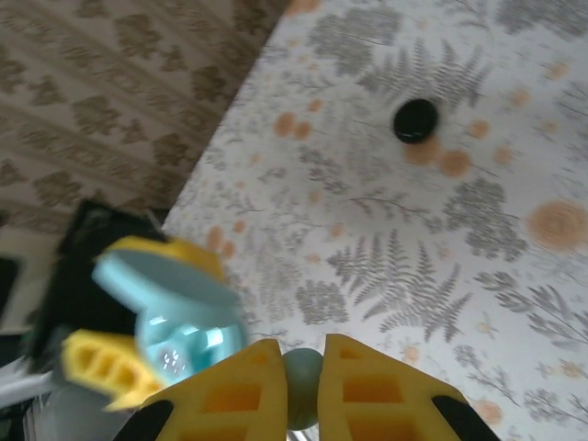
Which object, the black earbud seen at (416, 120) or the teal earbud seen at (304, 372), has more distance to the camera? The black earbud is the more distant one.
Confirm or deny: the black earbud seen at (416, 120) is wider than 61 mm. no
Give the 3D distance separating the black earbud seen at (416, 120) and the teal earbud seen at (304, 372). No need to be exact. About 35 cm apart.
